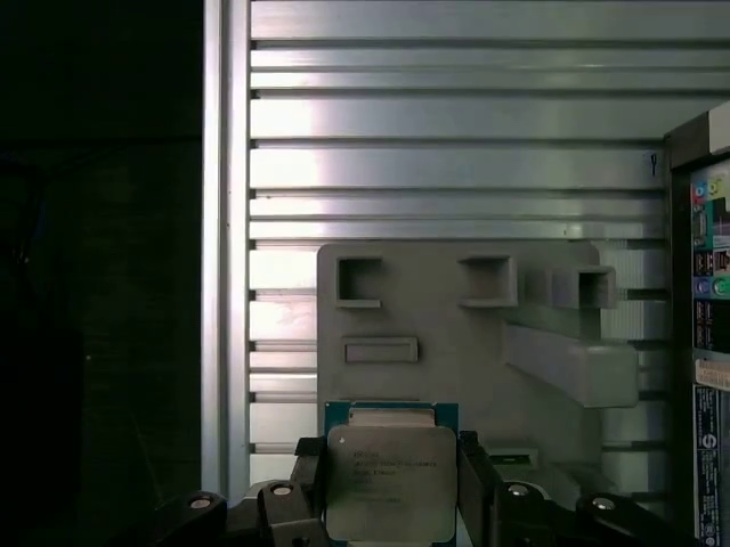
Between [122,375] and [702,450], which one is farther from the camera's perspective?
[122,375]

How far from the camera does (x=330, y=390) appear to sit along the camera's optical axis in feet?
1.13

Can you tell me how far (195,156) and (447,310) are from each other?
1.04 metres

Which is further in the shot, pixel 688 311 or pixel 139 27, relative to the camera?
pixel 139 27

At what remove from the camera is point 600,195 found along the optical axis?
1.170 feet

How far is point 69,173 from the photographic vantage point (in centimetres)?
119.2

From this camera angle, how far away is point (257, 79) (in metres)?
0.36

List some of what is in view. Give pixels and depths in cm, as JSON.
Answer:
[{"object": "grey plastic fixture plate", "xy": [456, 343], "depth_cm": 34.7}]

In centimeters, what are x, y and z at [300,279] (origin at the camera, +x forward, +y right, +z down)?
(35.6, -4.9, 0.1)

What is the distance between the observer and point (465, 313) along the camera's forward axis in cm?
34.7

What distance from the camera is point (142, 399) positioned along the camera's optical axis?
1.18 metres

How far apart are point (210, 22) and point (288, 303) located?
23.3cm

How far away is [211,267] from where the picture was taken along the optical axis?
354 mm

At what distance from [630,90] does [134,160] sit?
3.862 ft

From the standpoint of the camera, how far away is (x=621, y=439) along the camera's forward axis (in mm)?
352

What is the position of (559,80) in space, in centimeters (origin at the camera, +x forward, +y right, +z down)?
(35.8, 15.7, -15.8)

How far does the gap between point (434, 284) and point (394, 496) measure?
21.6 cm

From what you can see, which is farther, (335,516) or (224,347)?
(224,347)
